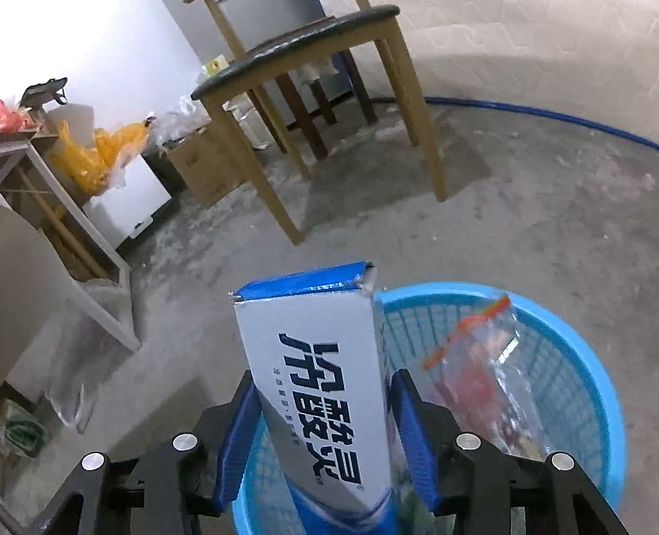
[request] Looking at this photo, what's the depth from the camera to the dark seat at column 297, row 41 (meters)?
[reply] About 0.484 m from the camera.
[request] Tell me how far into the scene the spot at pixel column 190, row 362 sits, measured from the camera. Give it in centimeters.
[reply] The spot at pixel column 190, row 362 sits about 60.2 cm away.
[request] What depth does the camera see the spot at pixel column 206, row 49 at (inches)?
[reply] Looks like 51.4 in.
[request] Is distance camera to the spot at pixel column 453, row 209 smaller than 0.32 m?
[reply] nope
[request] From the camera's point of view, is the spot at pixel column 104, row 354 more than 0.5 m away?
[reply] yep
